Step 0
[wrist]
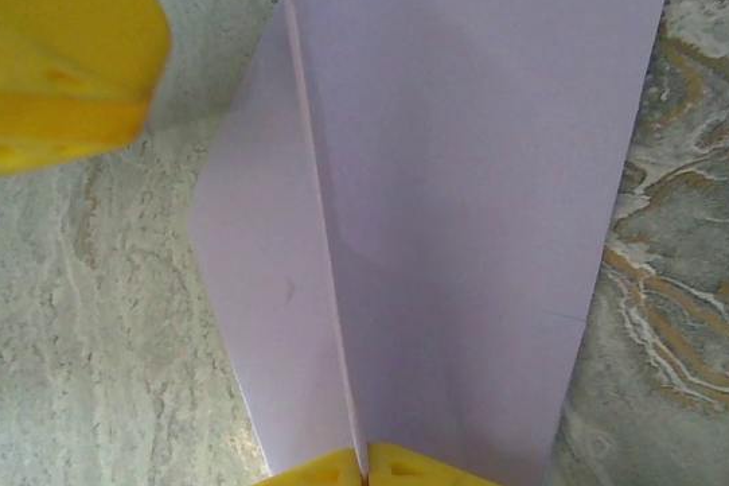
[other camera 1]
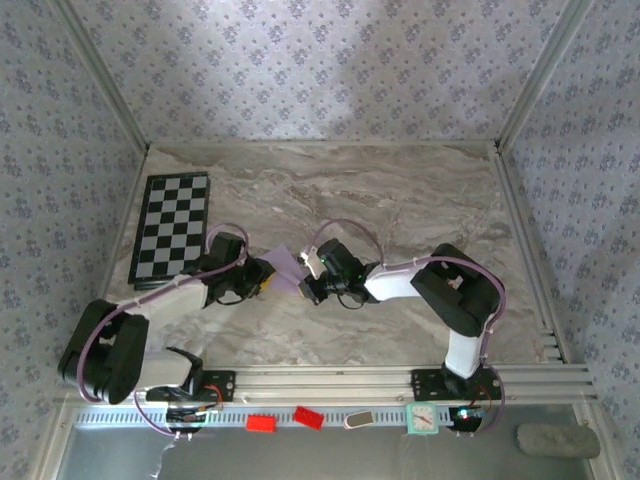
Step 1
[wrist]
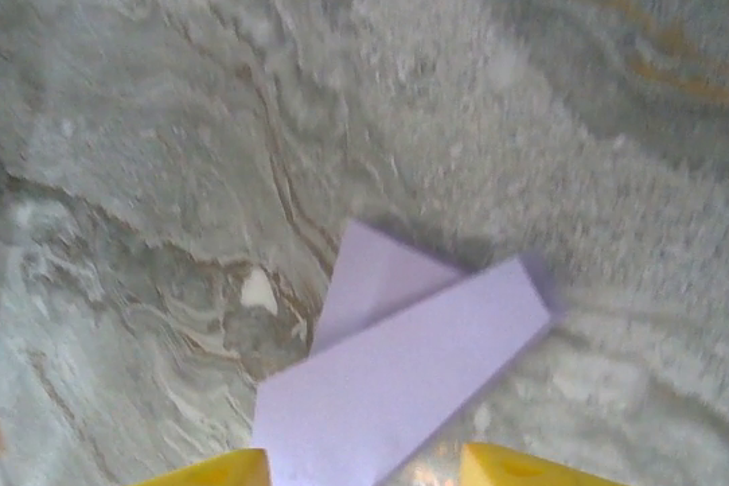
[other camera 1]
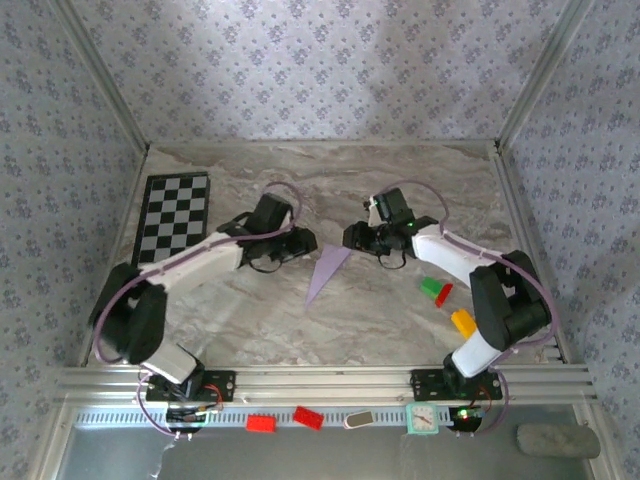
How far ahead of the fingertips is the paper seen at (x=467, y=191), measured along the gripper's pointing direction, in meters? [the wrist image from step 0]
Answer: approximately 0.04 m
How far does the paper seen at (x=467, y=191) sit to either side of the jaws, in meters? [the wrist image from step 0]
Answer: right 0.02 m
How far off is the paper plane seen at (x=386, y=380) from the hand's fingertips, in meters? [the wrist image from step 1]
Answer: approximately 0.08 m
